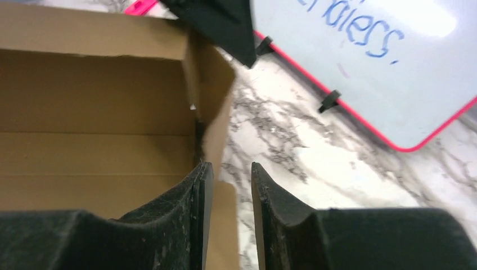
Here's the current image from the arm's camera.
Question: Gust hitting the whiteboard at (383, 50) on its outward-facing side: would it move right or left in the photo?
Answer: left

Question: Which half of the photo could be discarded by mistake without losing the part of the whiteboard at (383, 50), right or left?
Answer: left

